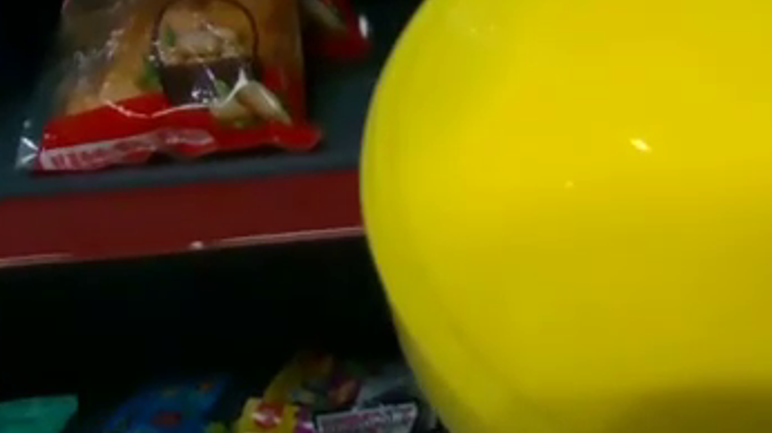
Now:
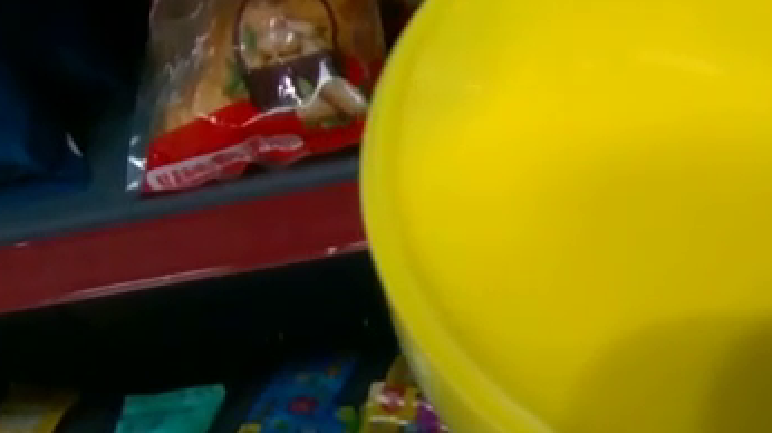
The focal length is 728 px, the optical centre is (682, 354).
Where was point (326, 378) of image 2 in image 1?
[197, 393]
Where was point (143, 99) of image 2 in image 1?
[45, 83]
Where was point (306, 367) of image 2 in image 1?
[176, 381]
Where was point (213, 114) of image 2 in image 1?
[120, 104]
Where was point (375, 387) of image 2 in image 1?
[251, 404]
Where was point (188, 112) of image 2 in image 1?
[94, 99]
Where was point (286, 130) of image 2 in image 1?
[197, 125]
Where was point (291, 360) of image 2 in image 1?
[158, 374]
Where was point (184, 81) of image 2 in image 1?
[94, 69]
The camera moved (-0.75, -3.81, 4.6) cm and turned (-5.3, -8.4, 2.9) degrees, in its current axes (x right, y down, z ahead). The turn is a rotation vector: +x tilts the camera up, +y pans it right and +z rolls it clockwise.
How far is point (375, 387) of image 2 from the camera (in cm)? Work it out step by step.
In image 1: (251, 404)
Lens distortion: small
Corrected for the turn = (251, 404) rotated by (5.3, 8.4, -2.9) degrees = (387, 353)
Parallax in y = 353 − 387 = -34 px
Pixels from centre = 353 − 354 = -1 px
Depth = (focal length × move down − pixels from centre × move ahead) / parallax = (728 × (-3.81) − (-1) × 4.6) / (-34) = (-2773.68 − (-4.6)) / (-34) = -2769.08 / (-34) = 81.4 cm
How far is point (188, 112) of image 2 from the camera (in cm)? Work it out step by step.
In image 1: (94, 99)
Lens distortion: small
Corrected for the turn = (94, 99) rotated by (5.3, 8.4, -2.9) degrees = (225, 77)
Parallax in x = 225 − 188 = 37 px
Pixels from centre = 225 − 682 = -457 px
Depth = (focal length × move right − pixels from centre × move ahead) / parallax = (728 × (-0.75) − (-457) × 4.6) / 37 = (-546 − (-2102.2)) / 37 = 1556.2 / 37 = 42.1 cm
